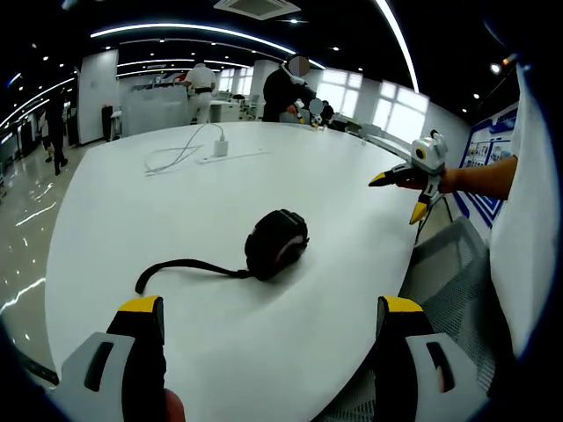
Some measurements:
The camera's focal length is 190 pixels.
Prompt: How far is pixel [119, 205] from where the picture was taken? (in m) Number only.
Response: 0.295

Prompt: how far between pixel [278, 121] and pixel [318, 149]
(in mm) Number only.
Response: 847

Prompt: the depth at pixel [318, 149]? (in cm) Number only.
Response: 87.8

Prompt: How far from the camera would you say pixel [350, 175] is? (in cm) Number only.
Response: 66.9

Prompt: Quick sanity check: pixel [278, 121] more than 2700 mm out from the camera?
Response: nope

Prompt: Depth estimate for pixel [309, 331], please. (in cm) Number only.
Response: 19.2

